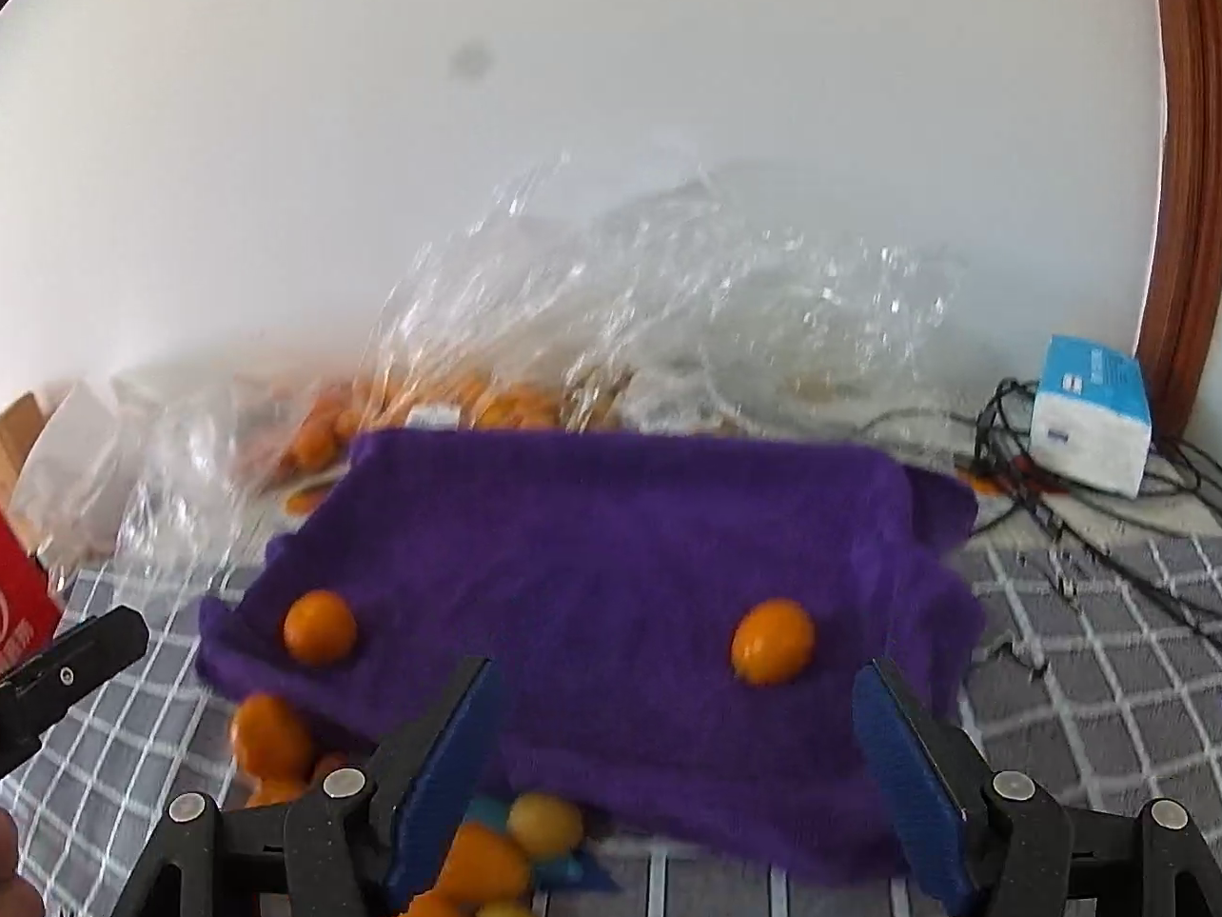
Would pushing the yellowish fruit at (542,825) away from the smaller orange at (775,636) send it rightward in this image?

No

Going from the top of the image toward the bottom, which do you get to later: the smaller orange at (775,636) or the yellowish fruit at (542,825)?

The yellowish fruit

